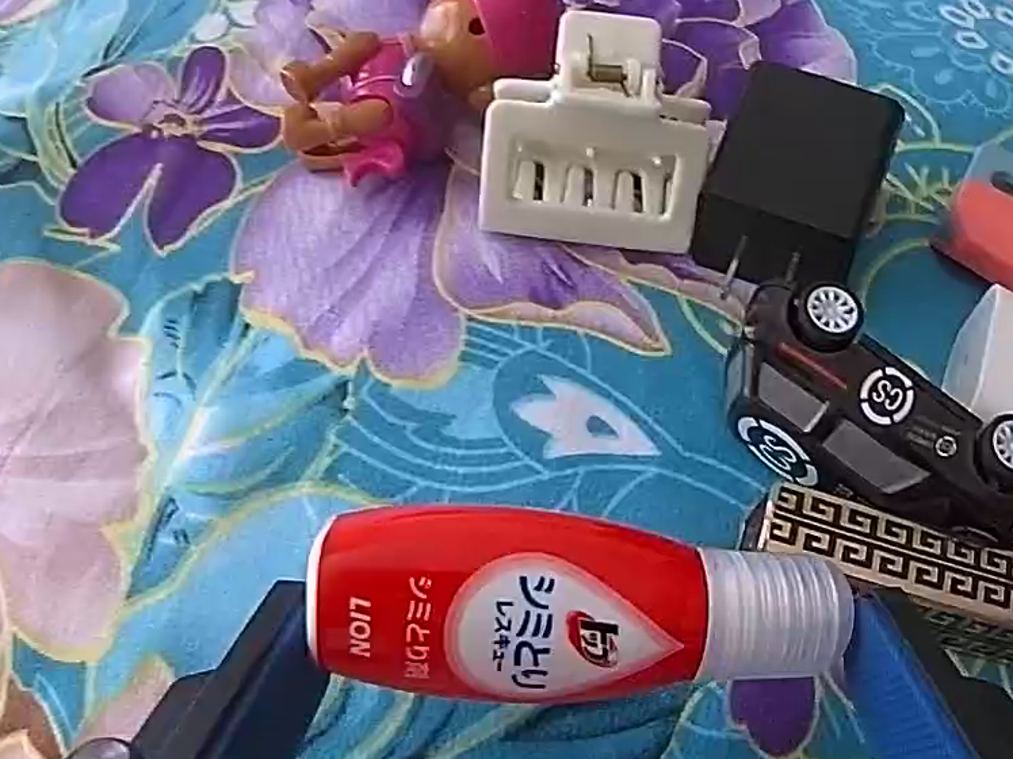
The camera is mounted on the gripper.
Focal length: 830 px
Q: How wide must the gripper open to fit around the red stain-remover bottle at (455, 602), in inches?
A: Something like 1.0 in.
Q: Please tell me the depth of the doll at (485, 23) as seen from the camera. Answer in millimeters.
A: Roughly 197 mm from the viewpoint.
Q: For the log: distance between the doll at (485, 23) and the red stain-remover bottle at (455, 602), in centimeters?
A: Close to 15.1 cm.
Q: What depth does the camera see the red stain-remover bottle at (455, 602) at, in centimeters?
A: Its depth is about 10.1 cm.
